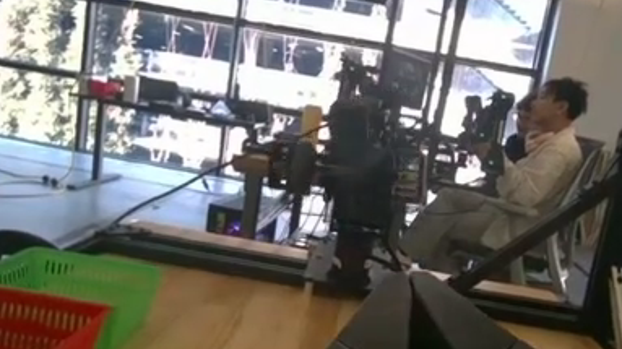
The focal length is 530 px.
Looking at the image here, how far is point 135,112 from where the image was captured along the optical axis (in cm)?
431.7

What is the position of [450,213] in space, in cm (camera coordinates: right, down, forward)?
(63.7, 17.7, 233.3)

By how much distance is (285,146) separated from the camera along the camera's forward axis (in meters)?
0.62

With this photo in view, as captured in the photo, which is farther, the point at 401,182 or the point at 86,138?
the point at 86,138

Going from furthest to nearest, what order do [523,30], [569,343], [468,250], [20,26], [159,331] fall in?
[20,26] → [523,30] → [468,250] → [569,343] → [159,331]

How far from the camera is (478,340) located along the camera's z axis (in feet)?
0.23

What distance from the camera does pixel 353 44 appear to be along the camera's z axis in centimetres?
412.4

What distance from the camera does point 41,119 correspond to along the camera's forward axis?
4544 millimetres

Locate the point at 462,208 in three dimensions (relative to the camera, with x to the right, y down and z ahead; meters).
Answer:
(0.685, 0.154, 2.318)

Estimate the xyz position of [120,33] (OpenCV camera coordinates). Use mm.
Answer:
(-1488, -1117, 4390)

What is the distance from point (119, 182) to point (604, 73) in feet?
12.78

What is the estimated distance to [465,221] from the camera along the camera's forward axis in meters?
2.31

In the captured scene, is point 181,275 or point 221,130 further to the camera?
point 221,130

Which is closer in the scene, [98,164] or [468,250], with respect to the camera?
[468,250]

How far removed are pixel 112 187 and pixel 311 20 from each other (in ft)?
6.79

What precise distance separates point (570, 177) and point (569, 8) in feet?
7.41

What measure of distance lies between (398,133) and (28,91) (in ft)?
15.10

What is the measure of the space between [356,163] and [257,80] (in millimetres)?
3735

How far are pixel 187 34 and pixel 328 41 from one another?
1116 millimetres

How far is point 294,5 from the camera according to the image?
417.9 cm

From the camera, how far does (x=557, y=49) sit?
3.78 meters

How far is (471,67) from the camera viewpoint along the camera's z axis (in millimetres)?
3913

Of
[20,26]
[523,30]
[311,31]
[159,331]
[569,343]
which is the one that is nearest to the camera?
[159,331]
